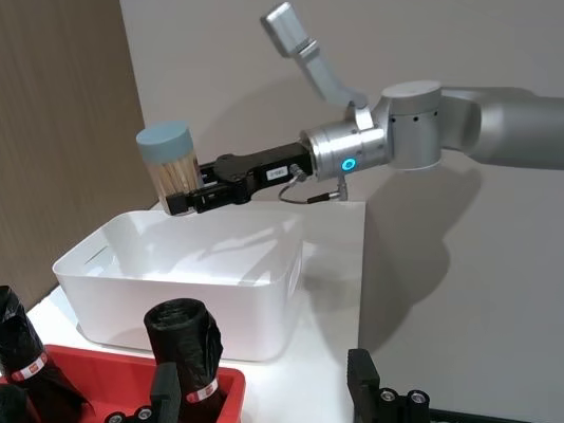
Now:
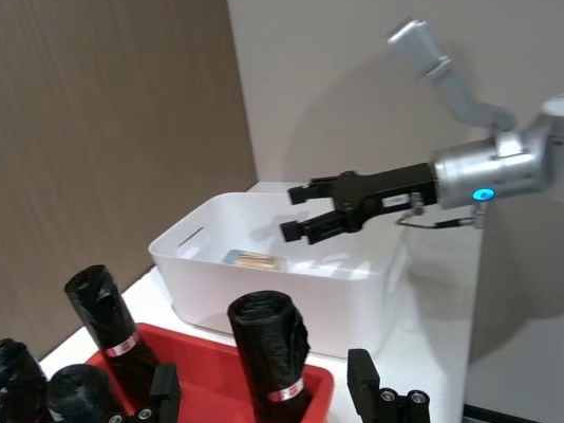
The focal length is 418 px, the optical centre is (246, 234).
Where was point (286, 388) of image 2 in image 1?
[203, 388]
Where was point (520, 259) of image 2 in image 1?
[395, 263]
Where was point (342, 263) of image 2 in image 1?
[247, 273]
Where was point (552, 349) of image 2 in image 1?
[424, 339]
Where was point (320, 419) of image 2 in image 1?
[234, 417]
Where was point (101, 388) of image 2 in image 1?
[20, 405]
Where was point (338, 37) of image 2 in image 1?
[232, 64]
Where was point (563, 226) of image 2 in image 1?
[426, 233]
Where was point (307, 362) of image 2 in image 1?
[220, 364]
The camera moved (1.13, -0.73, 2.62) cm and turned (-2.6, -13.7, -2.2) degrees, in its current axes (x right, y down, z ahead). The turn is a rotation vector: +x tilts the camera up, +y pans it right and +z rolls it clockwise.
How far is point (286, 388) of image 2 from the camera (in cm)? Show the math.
Match in image 1: (203, 388)
Lens distortion: small
Without the rotation = (203, 388) rotated by (2.6, 13.7, 2.2) degrees = (298, 367)
Shift in y = 367 - 388 = -21 px
Pixels from centre = 367 - 234 = 133 px
Depth = (focal length × move down - pixels from centre × move ahead) / shift = (418 × (-0.73) - 133 × 2.62) / (-21) = (-305.14 - 348.46) / (-21) = -653.6 / (-21) = 31.1 cm
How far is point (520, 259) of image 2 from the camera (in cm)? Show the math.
Match in image 1: (395, 263)
Lens distortion: small
Without the rotation = (395, 263) rotated by (2.6, 13.7, 2.2) degrees = (519, 255)
Shift in y = 255 - 259 = -4 px, too small to triangulate
Depth ≈ 84.8 cm
